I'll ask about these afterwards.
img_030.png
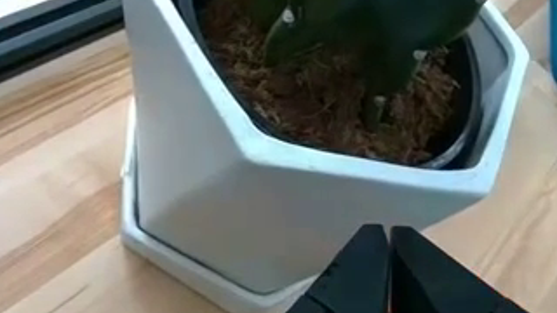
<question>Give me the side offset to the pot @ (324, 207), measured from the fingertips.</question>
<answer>left: 1.6 centimetres</answer>
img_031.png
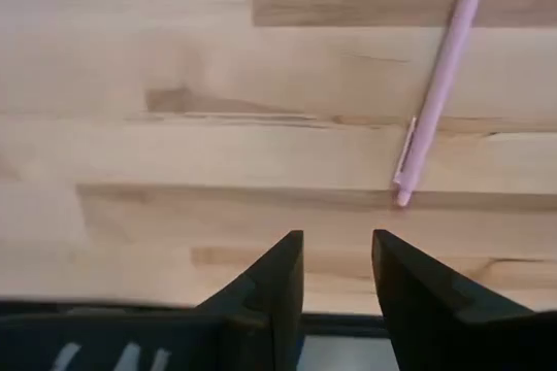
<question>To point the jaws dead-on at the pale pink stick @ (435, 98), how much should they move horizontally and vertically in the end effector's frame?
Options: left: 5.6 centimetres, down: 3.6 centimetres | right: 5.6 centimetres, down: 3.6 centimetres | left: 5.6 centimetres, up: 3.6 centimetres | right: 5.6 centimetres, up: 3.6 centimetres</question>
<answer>right: 5.6 centimetres, up: 3.6 centimetres</answer>
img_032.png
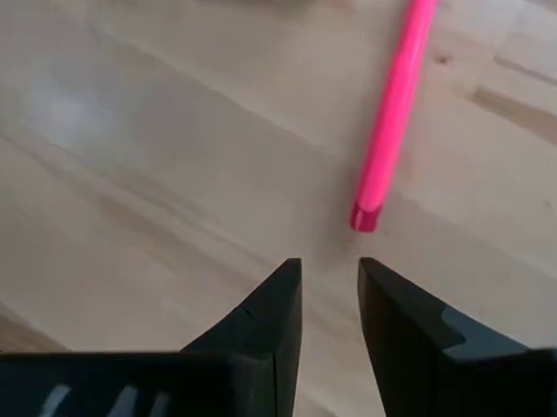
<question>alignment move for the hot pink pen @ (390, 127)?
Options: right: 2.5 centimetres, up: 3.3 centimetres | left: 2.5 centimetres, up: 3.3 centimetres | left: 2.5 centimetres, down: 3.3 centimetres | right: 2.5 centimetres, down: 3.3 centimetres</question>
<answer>right: 2.5 centimetres, up: 3.3 centimetres</answer>
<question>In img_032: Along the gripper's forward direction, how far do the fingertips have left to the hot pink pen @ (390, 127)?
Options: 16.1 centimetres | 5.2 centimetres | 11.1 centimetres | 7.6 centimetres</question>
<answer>5.2 centimetres</answer>
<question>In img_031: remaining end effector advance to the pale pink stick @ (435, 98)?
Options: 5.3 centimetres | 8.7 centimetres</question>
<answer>8.7 centimetres</answer>
